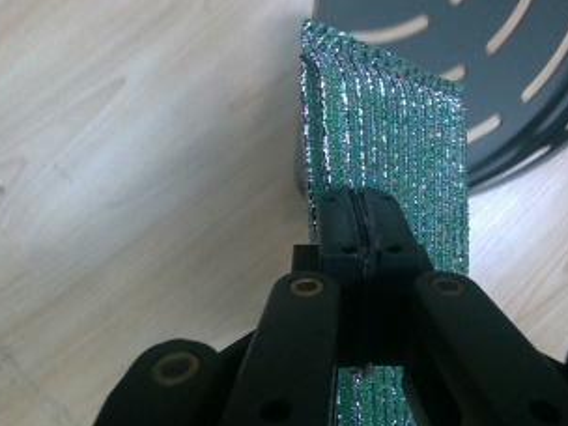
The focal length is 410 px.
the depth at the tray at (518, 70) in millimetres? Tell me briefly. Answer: 257 millimeters from the camera.
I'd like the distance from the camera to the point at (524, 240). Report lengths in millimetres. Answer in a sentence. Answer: The depth is 258 millimeters.
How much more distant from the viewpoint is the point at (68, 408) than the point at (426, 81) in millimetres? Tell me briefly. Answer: Around 65 millimeters deeper.
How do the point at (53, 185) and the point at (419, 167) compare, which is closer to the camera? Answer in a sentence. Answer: It's the point at (419, 167).
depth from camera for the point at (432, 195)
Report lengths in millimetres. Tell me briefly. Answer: Approximately 170 millimeters.
